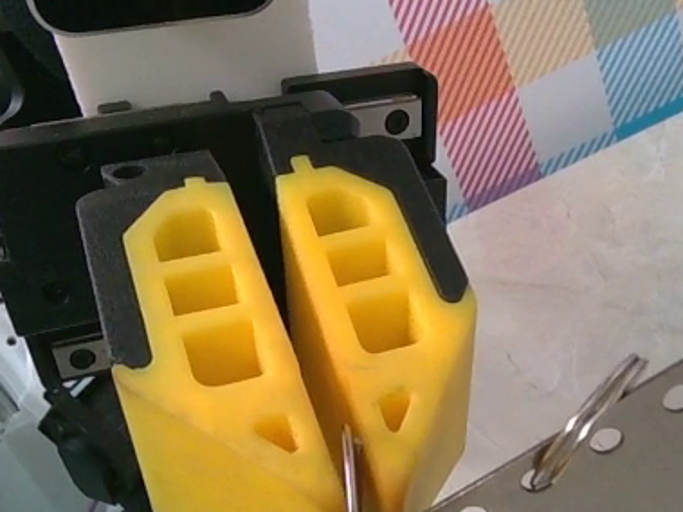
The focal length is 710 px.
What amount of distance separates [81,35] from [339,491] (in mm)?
95

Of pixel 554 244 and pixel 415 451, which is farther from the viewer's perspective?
pixel 554 244

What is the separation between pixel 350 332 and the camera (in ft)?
0.35

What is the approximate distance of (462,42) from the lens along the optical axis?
27.71 inches

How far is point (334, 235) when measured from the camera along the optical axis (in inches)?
4.66

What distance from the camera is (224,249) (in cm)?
11.4

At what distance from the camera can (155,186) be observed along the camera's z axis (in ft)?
0.41

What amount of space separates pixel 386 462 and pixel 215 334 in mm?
31

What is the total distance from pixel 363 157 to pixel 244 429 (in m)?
0.06

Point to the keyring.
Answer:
(584, 424)

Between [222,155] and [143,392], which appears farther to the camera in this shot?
[222,155]

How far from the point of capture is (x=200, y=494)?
10.0cm

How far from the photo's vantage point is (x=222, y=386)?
98mm

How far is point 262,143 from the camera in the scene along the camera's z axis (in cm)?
13.6

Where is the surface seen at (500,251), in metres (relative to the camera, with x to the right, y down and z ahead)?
(0.141, -0.003, 0.631)

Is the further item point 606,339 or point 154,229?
point 606,339

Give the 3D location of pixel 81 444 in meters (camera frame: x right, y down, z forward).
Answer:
(-0.150, 0.108, 0.399)
